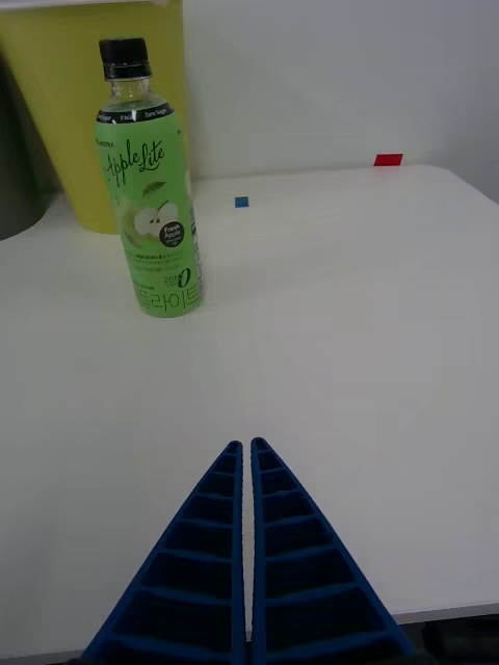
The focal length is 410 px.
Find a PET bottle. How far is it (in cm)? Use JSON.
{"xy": [151, 197], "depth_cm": 29.6}
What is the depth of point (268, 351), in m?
0.33
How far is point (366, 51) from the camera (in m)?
0.56
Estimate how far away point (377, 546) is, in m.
0.20
